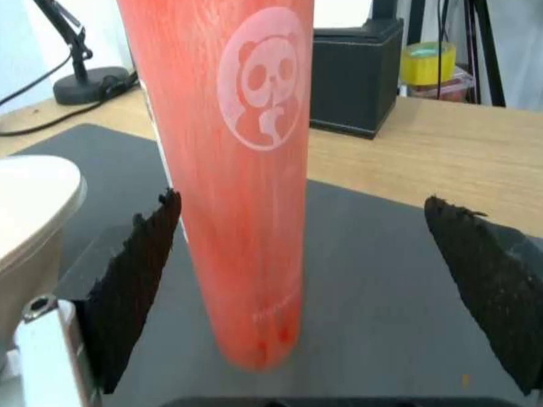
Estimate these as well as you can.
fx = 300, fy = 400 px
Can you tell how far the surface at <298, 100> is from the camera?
Around 12.0cm.
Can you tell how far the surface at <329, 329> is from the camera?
Around 19.3cm.
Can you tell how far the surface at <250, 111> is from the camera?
Around 10.8cm.
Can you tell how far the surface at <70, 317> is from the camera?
Around 7.2cm.
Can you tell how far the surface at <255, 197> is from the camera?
Around 12.5cm.
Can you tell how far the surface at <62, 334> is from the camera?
Around 6.7cm.
